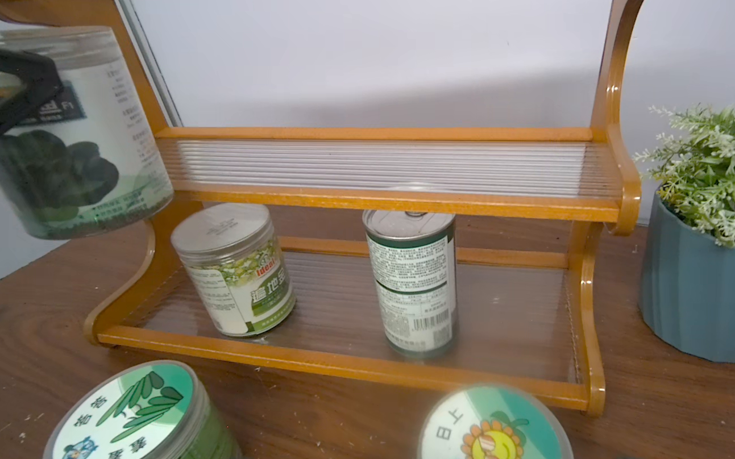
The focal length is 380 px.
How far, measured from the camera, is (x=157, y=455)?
0.768ft

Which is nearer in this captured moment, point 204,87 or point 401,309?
point 401,309

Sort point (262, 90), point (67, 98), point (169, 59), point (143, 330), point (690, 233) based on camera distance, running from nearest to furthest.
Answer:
point (67, 98)
point (690, 233)
point (143, 330)
point (262, 90)
point (169, 59)

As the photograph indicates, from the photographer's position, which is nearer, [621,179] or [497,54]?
[621,179]

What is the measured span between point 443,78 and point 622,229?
1.200 ft

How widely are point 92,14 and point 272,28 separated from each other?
0.273m

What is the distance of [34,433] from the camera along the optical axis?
0.367m

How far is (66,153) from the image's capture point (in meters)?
0.243

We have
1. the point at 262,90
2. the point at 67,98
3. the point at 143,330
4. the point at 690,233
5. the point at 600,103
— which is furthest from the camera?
the point at 262,90

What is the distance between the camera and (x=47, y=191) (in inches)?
9.71

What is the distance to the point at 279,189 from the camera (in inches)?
12.56

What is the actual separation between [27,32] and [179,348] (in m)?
0.259

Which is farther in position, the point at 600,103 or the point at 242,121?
the point at 242,121

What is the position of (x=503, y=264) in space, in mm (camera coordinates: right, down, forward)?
(163, 39, 435)

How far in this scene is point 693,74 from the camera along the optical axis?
1.319ft

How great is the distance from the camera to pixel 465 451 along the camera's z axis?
0.656ft

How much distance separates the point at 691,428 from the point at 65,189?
460 millimetres

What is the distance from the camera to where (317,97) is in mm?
645

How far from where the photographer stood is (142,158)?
10.81 inches

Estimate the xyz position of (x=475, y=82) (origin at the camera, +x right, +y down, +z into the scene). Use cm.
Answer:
(14.9, -18.4, 51.8)

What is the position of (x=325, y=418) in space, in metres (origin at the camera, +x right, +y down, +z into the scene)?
(-0.035, 0.156, 0.331)

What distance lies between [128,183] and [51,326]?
34.1 cm

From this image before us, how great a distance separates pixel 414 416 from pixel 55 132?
0.298 meters
